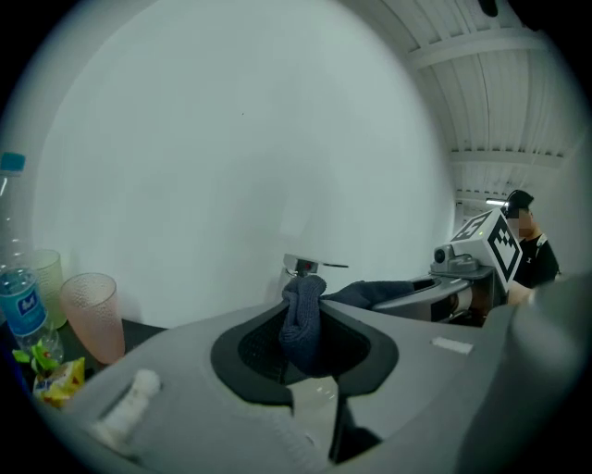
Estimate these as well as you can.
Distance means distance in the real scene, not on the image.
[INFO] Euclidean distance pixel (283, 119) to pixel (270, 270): 279 millimetres
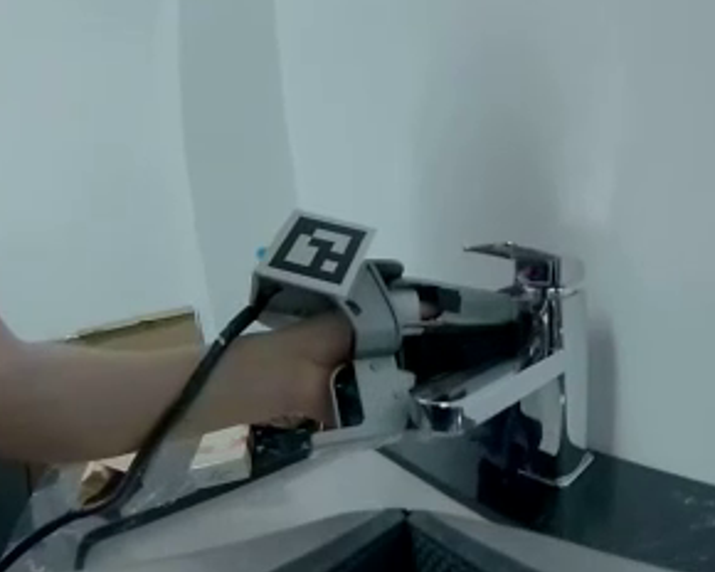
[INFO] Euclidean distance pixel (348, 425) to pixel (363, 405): 14 millimetres
